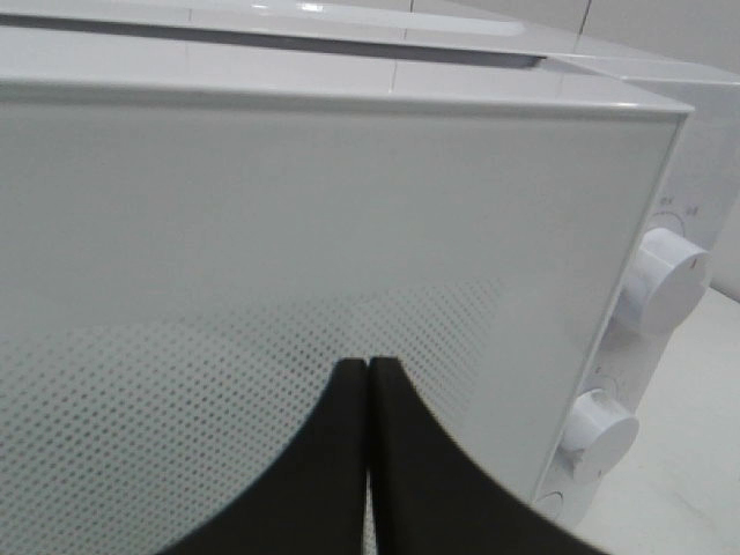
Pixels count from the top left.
Camera distance of the dotted door @ <290, 231>? Give it in millimetres.
123

How far are the dotted door @ <290, 231> and the spot at <724, 422> from each other? Give it in millimetres.
426

Am I right that the spot at <158, 291> is closer to the camera than the spot at <400, 286>, or not? (Y/N)
Y

Of the two, the spot at <724, 422> and the spot at <113, 216>, which is closest to the camera?
spot at <113, 216>

